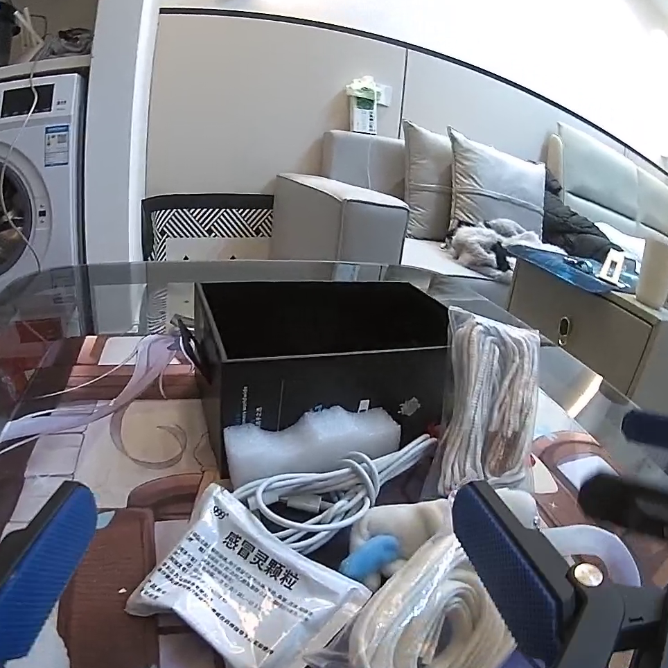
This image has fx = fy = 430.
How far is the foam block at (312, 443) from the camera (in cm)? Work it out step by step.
True size: about 3.2 cm
Endpoints: (307, 411), (318, 472)
Size in the image = sqrt((318 - 307)^2 + (472 - 411)^2) = 62 px
Depth = focal length * true size / size in the image = 430 * 3.2 / 62 = 22.2 cm
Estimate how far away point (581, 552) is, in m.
0.18
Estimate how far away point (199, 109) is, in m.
1.43
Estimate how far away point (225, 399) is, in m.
0.21
